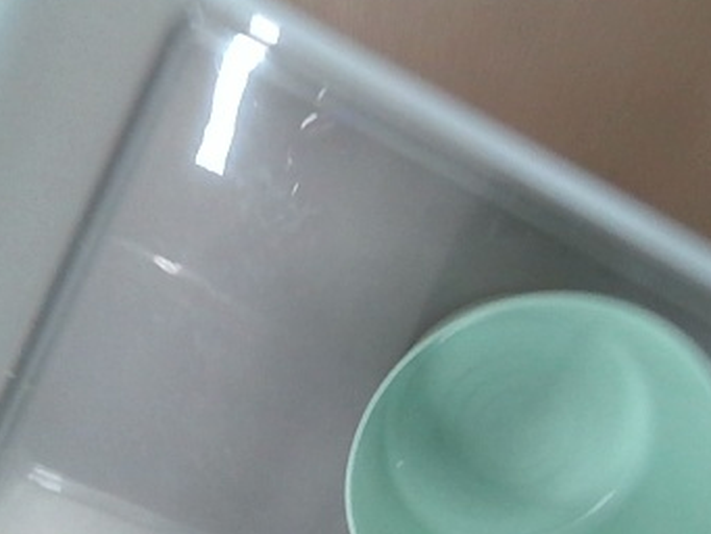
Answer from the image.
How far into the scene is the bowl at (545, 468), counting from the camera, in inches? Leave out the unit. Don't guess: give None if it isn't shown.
10.7
